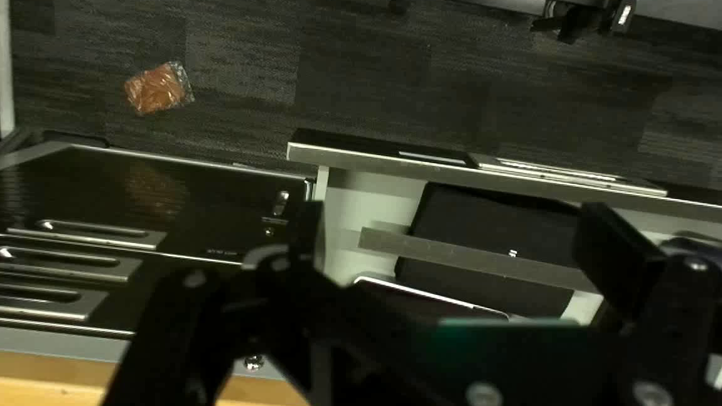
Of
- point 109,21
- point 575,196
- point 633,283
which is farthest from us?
point 109,21

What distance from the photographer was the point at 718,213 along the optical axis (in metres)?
0.485

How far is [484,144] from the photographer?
1.383 metres

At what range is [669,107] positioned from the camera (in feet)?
4.496

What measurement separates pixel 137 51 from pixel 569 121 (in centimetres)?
126.5

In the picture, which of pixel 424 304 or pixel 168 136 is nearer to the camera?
pixel 424 304

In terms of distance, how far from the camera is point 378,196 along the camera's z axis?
525mm

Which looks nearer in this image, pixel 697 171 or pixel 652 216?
pixel 652 216

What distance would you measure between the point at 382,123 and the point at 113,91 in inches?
30.33

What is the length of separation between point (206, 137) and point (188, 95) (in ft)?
0.424

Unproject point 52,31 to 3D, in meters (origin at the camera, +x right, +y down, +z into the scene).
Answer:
(-0.848, -0.472, 1.276)

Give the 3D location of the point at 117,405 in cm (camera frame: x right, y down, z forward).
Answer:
(-3.9, 3.2, 7.4)

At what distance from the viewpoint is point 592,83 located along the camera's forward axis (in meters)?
1.346

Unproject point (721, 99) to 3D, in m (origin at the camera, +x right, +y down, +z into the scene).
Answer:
(1.083, -0.311, 1.365)

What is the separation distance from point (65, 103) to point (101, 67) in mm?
152

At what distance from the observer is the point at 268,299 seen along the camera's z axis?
4.31 inches

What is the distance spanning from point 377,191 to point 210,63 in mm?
975

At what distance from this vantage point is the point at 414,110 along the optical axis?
1.349 m

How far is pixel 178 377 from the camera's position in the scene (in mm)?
79

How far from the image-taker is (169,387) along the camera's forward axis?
0.077m

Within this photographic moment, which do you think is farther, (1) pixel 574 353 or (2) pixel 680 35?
(2) pixel 680 35

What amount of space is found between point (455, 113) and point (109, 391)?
53.20 inches

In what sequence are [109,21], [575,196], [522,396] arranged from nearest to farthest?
[522,396]
[575,196]
[109,21]
